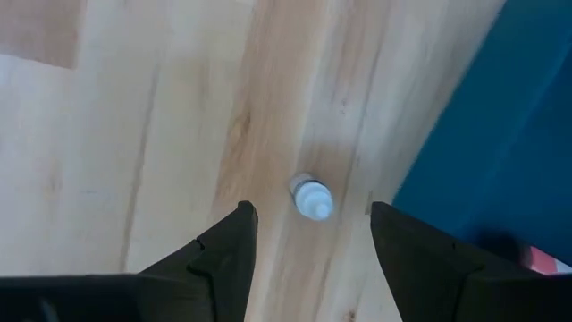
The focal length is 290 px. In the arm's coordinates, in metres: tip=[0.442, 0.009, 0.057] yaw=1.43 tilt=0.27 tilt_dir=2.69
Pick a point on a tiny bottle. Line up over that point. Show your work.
Tiny bottle: at (311, 198)
Spot straight below the gripper: (303, 194)
Gap right in the image ≈ 0.003 m
Gap up in the image ≈ -0.001 m
Image right, in the arm's axes = (cos(yaw), sin(yaw)) = (cos(1.43), sin(1.43)) = (0.140, 0.990)
Image up, in the arm's axes = (-sin(yaw), cos(yaw)) = (-0.990, 0.140)
Move = gap right * image right + gap up * image up = 0.003 * (0.140, 0.990) + (-0.001) * (-0.990, 0.140) = (0.001, 0.003) m
New position = tip + move = (0.442, 0.009) + (0.001, 0.003) = (0.443, 0.012) m
Distance to move = sqrt(0.001^2 + 0.003^2) = 0.003 m
Already lined up (within 0.02 m)? 0.003 < 0.02, so yes
